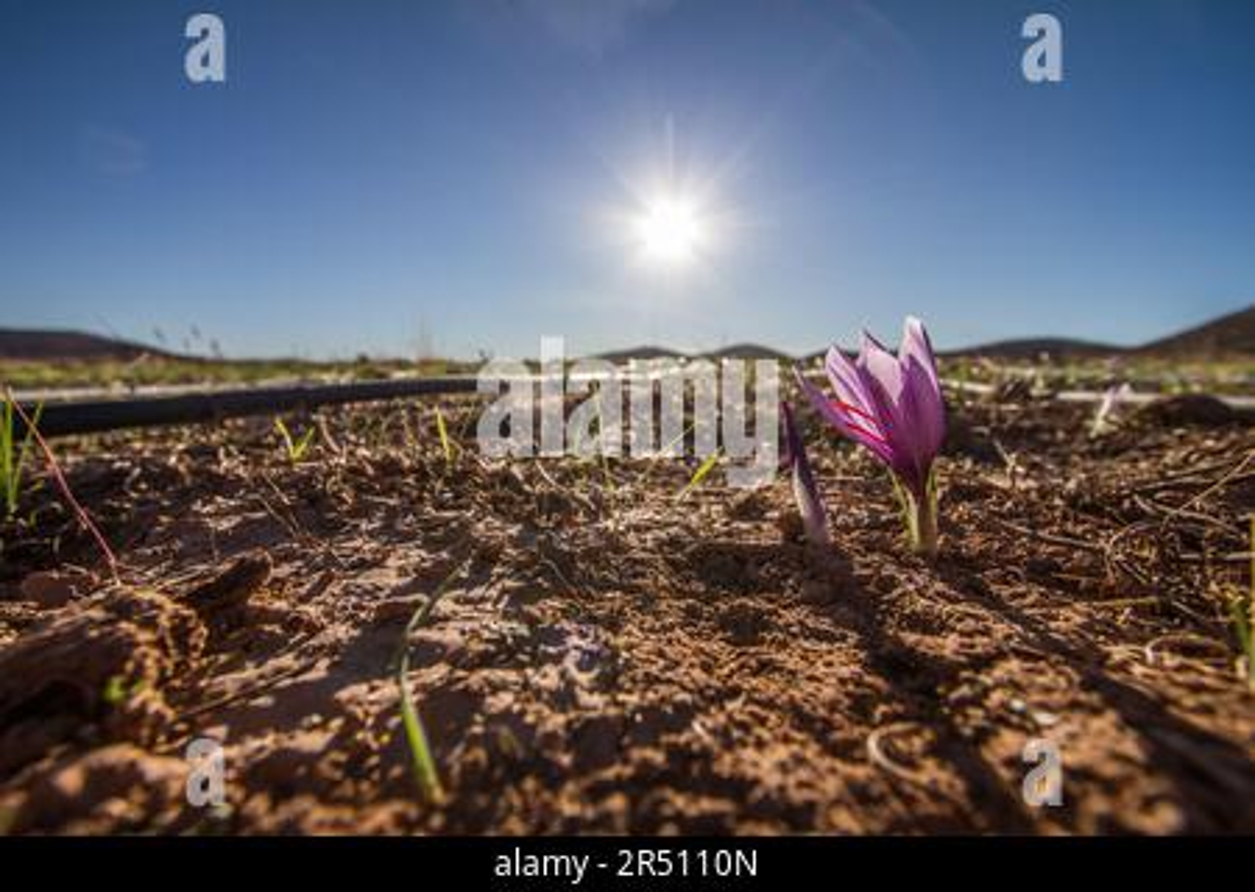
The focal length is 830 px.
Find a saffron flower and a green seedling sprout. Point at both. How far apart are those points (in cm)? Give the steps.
Saffron flower: at (891, 419), depth ≈ 26.4 cm
Green seedling sprout: at (411, 709), depth ≈ 17.5 cm
Offset across the image ≈ 14.4 cm
Depth offset = 26.4 - 17.5 = 8.9 cm
Total distance = sqrt(offset across the image^2 + depth offset^2) = sqrt(14.4^2 + 8.9^2) = 16.9 cm
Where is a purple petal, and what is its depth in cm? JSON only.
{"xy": [921, 388], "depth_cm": 26.0}
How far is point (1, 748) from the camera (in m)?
0.171
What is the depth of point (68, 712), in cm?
17.9
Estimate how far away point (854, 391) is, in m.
0.270
